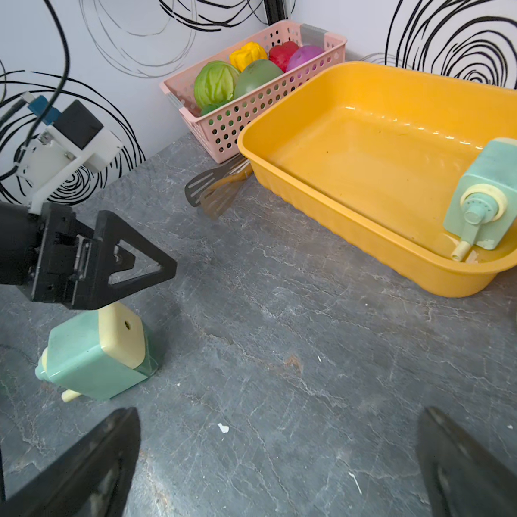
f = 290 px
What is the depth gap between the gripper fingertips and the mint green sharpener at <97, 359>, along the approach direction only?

4.8 inches

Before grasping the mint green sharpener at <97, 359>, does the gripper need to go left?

yes

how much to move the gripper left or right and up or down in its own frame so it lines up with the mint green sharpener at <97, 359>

6.1 inches left / 3.8 inches down

